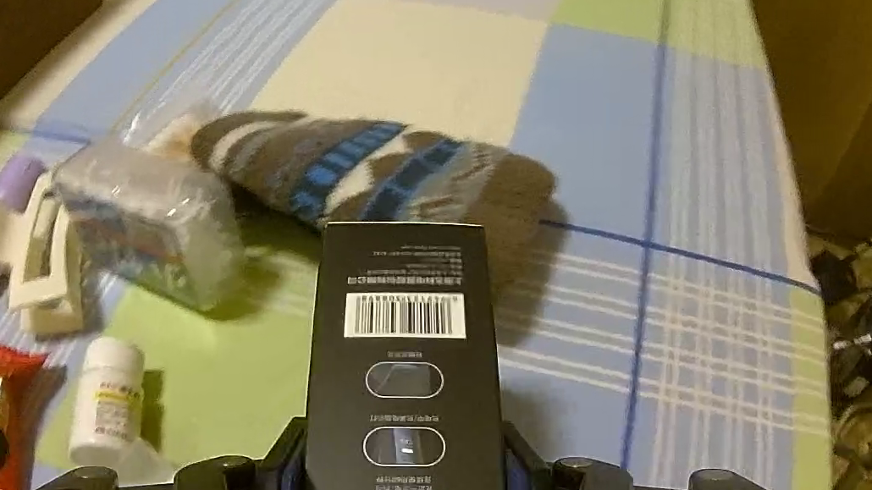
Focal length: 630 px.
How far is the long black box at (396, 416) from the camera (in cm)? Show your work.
True size ≈ 3.8 cm
Edge pixels: (308, 420), (501, 412)
Size in the image = sqrt((501 - 308)^2 + (420 - 412)^2) = 193 px
Distance = focal length * true size / size in the image = 630 * 3.8 / 193 = 12.4 cm
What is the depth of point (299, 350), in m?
0.252
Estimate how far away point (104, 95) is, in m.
0.362
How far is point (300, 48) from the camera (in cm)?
37.6
